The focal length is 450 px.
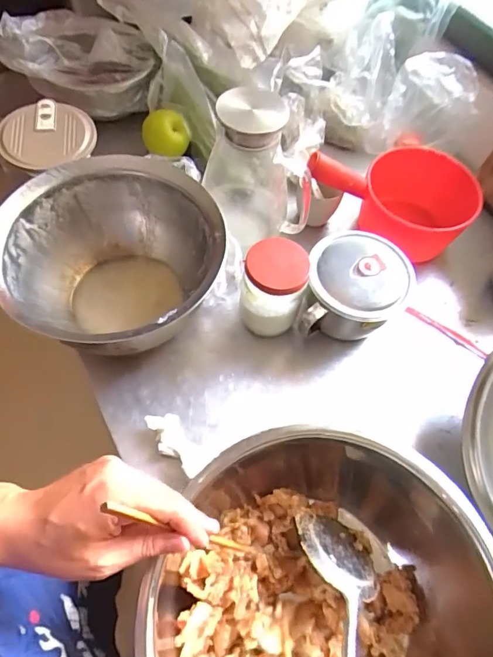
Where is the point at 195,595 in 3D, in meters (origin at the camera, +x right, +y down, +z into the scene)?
(-0.052, 0.269, 0.449)

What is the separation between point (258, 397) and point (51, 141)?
51.9cm

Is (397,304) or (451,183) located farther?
(451,183)

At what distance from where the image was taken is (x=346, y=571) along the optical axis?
0.451m

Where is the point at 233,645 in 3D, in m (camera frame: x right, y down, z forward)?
(-0.013, 0.320, 0.450)

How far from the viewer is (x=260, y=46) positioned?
2.337 ft

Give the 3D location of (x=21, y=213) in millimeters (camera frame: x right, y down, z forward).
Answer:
(-293, -150, 582)

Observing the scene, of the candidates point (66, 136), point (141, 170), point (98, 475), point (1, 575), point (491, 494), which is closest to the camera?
point (98, 475)

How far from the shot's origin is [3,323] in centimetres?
170.2

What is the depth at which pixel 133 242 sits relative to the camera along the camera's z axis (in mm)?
701

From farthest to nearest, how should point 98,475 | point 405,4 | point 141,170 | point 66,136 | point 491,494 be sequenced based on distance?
point 405,4 > point 66,136 > point 141,170 > point 491,494 > point 98,475

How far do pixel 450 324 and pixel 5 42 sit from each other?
88.2cm

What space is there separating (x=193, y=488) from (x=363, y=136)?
0.701 metres

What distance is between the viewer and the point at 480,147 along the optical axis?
2.699ft

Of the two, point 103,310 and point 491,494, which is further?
point 103,310

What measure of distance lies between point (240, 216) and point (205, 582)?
1.709 ft

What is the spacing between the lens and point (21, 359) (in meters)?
1.722

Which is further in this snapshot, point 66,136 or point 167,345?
point 66,136

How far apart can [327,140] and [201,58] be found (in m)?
0.273

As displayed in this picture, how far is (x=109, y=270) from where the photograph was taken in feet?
2.268

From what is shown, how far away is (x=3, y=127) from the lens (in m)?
0.706

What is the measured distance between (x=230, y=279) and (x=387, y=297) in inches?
9.28

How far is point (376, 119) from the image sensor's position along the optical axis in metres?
0.778
